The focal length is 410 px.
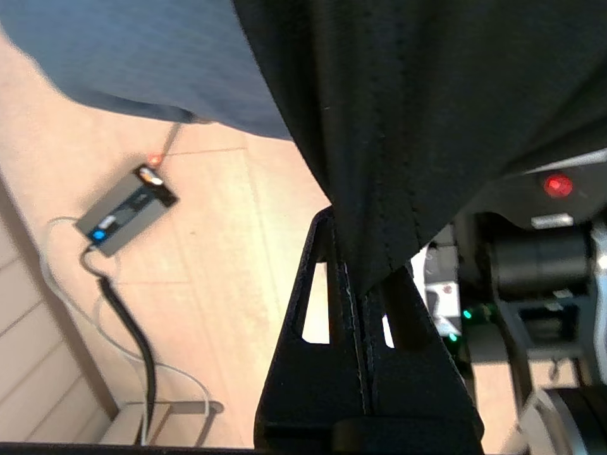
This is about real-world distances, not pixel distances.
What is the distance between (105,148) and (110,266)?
0.976 feet

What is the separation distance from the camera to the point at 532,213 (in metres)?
0.479

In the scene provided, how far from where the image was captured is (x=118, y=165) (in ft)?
2.786

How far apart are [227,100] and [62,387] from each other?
44.79 inches

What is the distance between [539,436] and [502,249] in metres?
0.284

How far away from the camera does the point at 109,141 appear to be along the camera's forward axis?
827 millimetres

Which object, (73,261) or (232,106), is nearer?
(232,106)

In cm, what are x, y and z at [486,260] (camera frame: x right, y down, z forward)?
(25.1, 4.5, 55.7)

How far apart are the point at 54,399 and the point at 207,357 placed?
15.64 inches

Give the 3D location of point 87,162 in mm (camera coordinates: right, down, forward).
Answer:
(-449, -136, 861)

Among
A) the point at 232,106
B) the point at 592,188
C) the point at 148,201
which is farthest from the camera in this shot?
the point at 148,201

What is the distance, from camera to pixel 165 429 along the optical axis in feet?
3.952

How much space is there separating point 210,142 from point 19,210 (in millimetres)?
532

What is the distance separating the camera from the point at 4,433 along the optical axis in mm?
914

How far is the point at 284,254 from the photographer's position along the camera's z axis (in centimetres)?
86.8

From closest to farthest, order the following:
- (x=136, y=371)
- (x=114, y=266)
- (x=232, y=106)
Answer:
1. (x=232, y=106)
2. (x=114, y=266)
3. (x=136, y=371)

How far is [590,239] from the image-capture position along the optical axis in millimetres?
521

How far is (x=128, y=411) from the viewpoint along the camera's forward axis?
1202 mm

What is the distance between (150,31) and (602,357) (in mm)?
630

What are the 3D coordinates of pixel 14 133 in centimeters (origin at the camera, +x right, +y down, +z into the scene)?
(-60.7, -19.7, 86.8)

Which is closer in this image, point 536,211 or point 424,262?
point 536,211

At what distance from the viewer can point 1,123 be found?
2.831 feet

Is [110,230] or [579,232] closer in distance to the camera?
[579,232]
